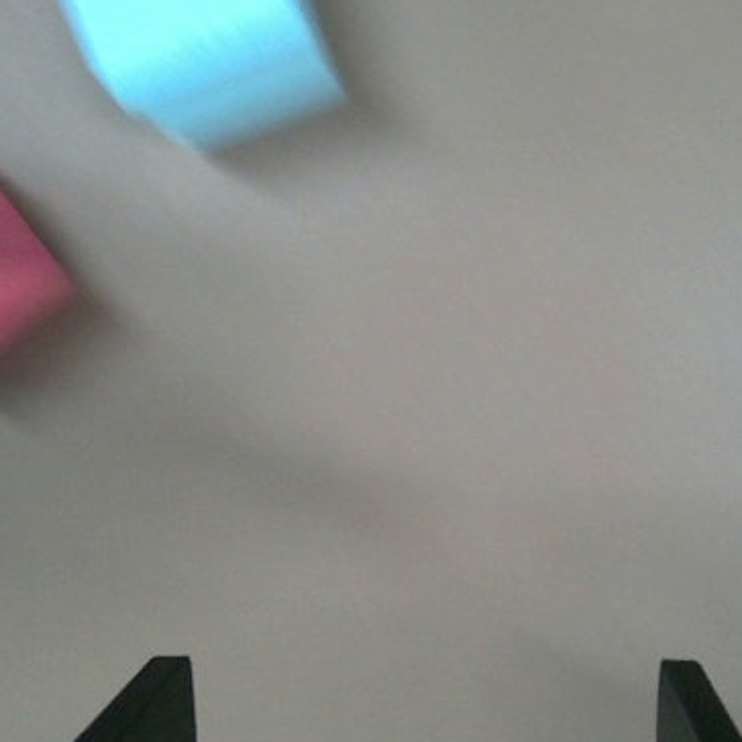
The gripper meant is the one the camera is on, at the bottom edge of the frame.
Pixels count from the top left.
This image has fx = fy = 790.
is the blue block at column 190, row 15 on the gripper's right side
No.
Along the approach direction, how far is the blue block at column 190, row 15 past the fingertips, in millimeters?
~69 mm.
